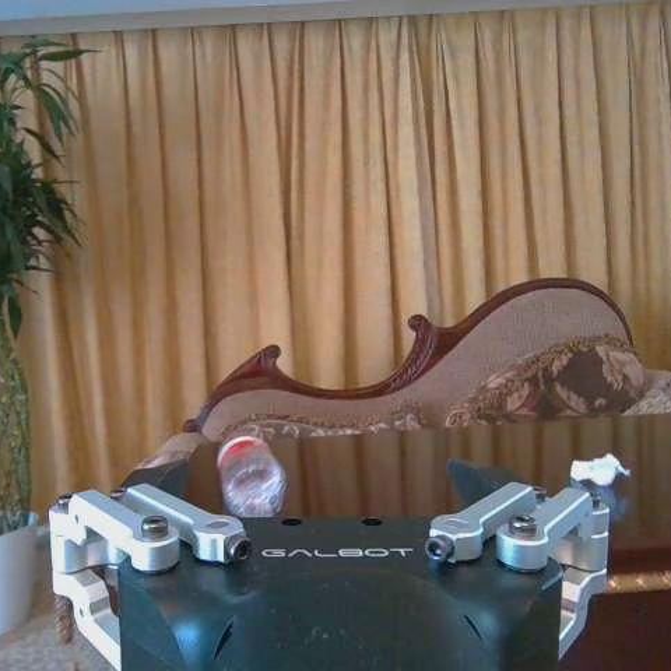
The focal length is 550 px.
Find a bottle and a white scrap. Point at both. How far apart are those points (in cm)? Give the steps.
Bottle: at (253, 475), depth ≈ 54.7 cm
White scrap: at (601, 471), depth ≈ 58.4 cm
Offset in the image plane ≈ 36.8 cm
Depth offset = 58.4 − 54.7 = 3.7 cm
Straight-line distance = √(offset in the image plane² + depth offset²) = √(36.8² + 3.7²) = 37.0 cm
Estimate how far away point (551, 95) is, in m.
2.601
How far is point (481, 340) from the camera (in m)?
2.054
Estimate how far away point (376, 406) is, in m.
1.994
